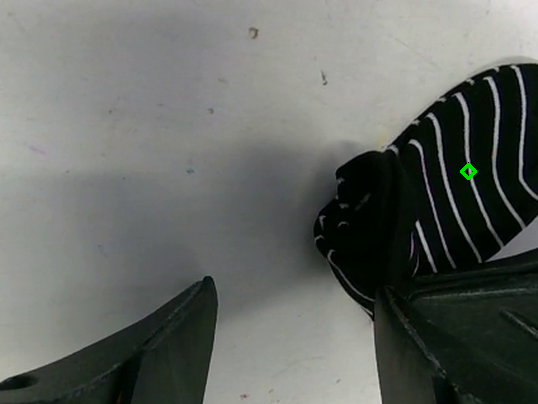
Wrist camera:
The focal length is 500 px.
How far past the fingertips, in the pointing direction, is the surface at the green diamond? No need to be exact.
Around 6 centimetres

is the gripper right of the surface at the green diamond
No

